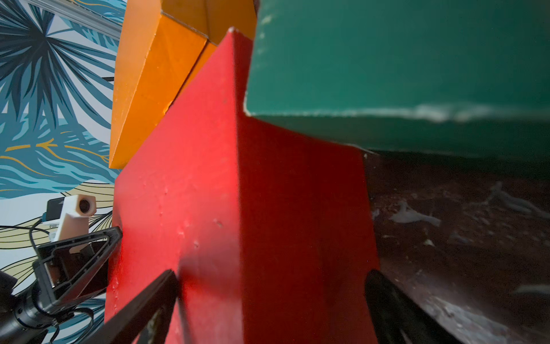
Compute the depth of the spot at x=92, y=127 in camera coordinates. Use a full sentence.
The spot at x=92, y=127 lies at roughly 0.551m from the camera.
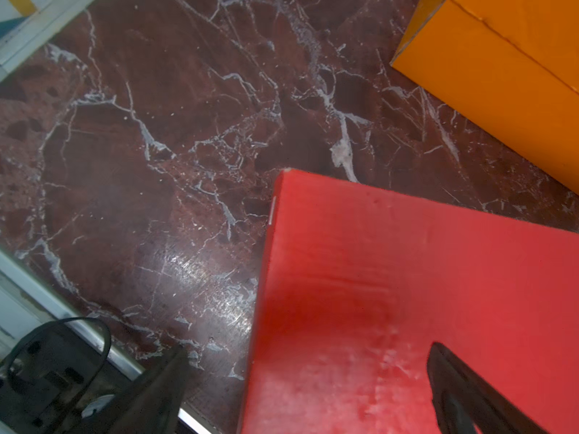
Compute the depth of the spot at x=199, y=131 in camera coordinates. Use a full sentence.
The spot at x=199, y=131 lies at roughly 0.217m from the camera.
